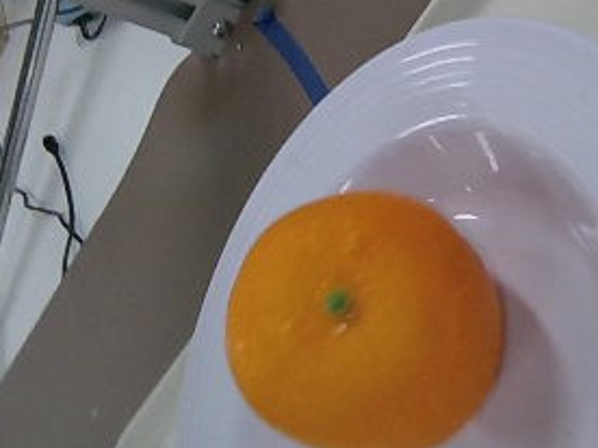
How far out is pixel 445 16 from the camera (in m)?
0.32

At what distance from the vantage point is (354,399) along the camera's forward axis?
21.7cm

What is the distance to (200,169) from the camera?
1.398ft

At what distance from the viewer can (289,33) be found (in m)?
0.40

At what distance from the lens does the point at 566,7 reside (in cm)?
29.0

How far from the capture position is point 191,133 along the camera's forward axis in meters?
0.44

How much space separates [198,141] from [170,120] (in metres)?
0.03

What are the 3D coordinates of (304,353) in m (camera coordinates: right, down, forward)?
(0.001, 0.027, 0.218)

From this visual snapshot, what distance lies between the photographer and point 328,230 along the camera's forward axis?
22.7cm

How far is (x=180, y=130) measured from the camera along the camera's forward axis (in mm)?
445

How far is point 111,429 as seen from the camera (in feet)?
1.41

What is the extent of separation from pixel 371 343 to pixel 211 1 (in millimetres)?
239

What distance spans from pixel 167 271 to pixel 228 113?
0.231 ft

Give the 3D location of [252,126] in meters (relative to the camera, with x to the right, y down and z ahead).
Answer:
(-0.019, -0.040, 0.407)

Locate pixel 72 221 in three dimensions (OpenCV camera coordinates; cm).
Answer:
(-14.1, -0.2, 64.5)

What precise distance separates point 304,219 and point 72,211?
17.72 inches
